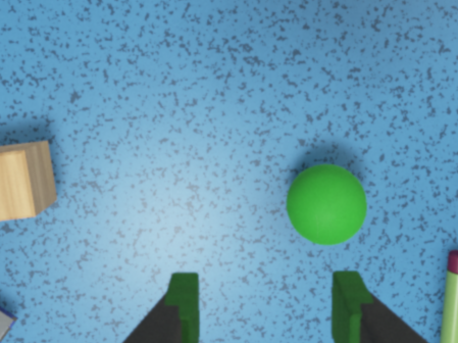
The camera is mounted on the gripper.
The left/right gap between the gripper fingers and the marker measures 11.6cm right.
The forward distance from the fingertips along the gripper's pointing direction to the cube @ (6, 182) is 11.8cm.
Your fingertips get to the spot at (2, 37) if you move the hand 13.7cm left, 7.3cm up and 15.5cm forward.
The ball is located 11.8cm from the end effector's fingertips.
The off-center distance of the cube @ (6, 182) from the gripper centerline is 12.3cm left.
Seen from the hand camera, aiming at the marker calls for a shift down.
